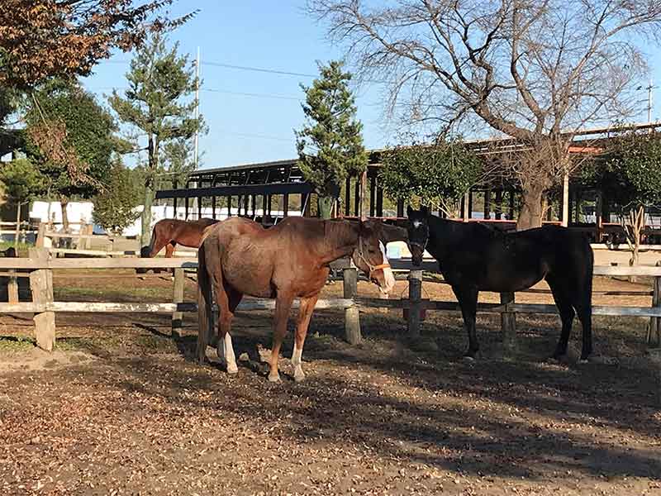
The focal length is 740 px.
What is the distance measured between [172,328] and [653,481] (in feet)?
19.7

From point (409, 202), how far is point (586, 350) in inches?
602

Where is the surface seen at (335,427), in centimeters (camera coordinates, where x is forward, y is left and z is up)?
(527, -4, -128)

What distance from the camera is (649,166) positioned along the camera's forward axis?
20516mm

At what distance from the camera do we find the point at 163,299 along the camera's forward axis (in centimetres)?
1293

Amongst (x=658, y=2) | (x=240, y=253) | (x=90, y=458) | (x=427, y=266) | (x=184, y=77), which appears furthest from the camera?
(x=184, y=77)

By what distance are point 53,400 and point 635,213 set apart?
19372 mm

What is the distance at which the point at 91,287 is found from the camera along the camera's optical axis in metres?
14.9

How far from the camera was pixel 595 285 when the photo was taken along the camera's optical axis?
1789 cm

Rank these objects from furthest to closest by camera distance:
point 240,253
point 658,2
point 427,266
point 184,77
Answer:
1. point 184,77
2. point 658,2
3. point 427,266
4. point 240,253

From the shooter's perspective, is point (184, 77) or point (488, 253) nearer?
point (488, 253)

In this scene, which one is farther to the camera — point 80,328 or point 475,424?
point 80,328

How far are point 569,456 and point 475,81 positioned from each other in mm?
11948

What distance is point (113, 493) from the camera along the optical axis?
3926 millimetres

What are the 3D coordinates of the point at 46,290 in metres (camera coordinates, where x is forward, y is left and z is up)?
(7.85, 3.01, -0.45)

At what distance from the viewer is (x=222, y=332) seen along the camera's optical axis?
711 centimetres

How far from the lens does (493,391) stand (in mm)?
6555

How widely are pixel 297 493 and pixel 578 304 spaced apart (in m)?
4.97

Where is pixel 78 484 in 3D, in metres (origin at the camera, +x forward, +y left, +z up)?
(4.05, 1.38, -1.29)

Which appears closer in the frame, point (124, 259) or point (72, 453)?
point (72, 453)

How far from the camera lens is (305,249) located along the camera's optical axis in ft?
22.5

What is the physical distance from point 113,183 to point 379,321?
30.4 meters

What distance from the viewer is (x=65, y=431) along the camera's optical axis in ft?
16.6
